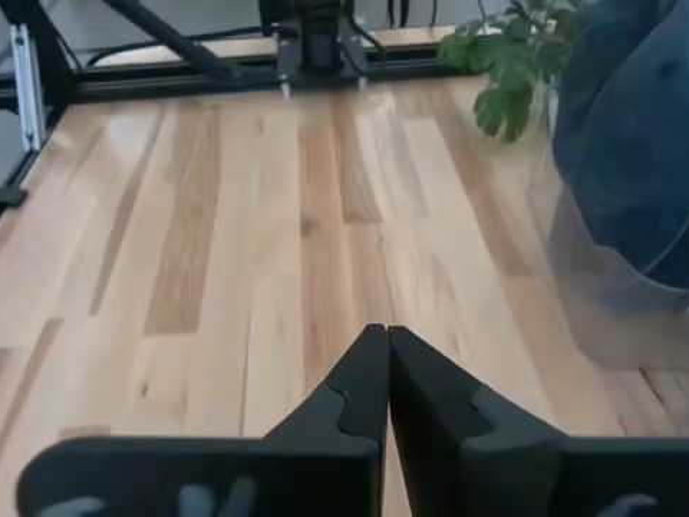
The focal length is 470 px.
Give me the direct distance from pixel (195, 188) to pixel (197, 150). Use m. 0.078 metres
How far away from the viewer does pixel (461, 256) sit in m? 0.442 metres
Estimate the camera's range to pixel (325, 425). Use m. 0.061 metres
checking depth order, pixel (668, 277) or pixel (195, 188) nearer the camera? pixel (668, 277)
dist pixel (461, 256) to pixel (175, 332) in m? 0.265 metres
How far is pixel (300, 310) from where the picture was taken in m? 0.404 metres
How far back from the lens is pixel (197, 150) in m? 0.580 metres
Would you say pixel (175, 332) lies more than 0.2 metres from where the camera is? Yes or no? yes
